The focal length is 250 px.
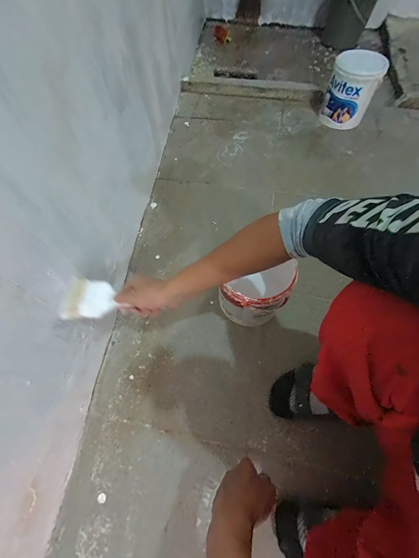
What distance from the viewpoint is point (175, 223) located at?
848mm

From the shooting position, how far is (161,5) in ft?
2.80

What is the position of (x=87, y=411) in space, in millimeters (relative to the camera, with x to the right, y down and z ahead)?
(-291, 315, 597)

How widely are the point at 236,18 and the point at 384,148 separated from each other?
1447 millimetres

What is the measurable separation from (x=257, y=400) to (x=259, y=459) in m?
0.12

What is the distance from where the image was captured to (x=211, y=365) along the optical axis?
643 mm

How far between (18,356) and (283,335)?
1.867 ft

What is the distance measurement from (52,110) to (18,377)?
0.43 meters

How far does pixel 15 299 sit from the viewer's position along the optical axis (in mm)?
365

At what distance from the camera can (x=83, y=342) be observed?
0.55m

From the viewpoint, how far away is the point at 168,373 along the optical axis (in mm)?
634

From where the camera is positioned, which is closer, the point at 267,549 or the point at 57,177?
the point at 57,177

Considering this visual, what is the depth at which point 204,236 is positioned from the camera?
0.81m

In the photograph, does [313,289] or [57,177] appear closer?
[57,177]

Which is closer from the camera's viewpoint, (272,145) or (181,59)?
(272,145)

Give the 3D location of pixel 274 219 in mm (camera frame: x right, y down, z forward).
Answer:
(93, -85, 358)

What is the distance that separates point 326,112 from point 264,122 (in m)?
0.26

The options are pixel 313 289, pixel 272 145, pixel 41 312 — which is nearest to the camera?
pixel 41 312

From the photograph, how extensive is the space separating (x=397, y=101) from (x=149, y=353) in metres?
1.42

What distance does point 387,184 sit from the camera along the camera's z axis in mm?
1046

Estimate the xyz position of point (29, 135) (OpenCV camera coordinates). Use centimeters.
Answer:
(-26.7, -21.4, 37.2)

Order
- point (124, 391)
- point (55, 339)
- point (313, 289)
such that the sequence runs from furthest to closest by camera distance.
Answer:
point (313, 289)
point (124, 391)
point (55, 339)

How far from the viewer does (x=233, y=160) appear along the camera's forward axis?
989 mm
